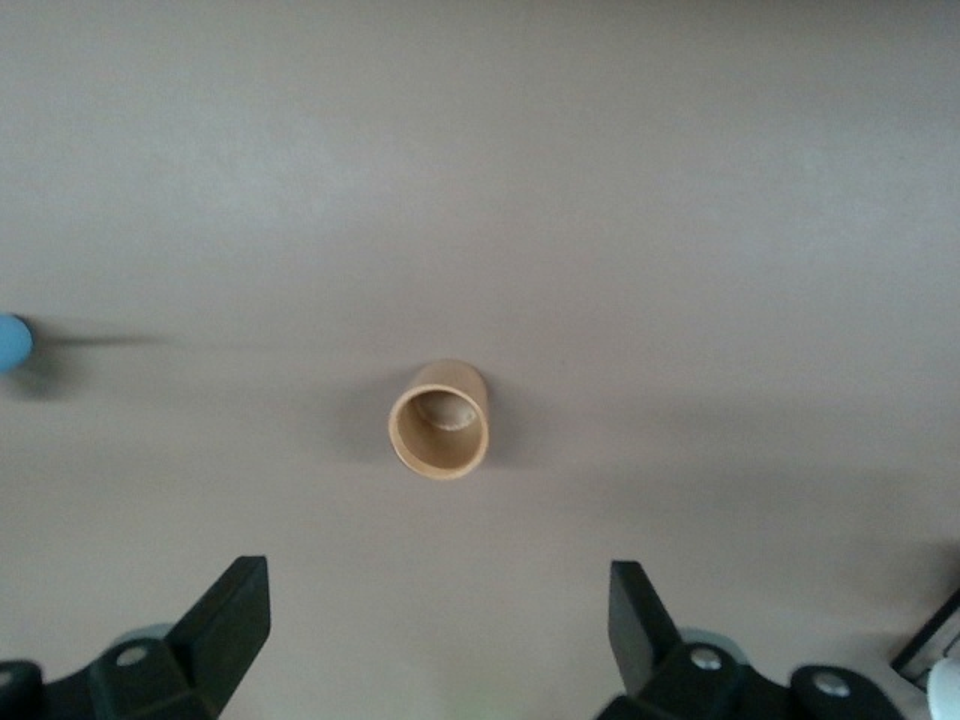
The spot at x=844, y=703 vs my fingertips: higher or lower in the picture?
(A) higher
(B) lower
(B) lower
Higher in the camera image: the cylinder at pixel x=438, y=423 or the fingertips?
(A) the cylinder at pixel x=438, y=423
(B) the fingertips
(A) the cylinder at pixel x=438, y=423
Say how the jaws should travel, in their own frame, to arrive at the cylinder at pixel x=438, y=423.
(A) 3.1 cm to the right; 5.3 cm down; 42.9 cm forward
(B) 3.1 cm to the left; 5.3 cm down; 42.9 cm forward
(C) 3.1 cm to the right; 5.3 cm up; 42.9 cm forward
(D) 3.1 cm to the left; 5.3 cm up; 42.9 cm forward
(B) 3.1 cm to the left; 5.3 cm down; 42.9 cm forward
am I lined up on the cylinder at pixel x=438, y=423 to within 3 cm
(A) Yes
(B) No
(B) No
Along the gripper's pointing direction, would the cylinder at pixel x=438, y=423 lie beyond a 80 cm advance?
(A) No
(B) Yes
(A) No
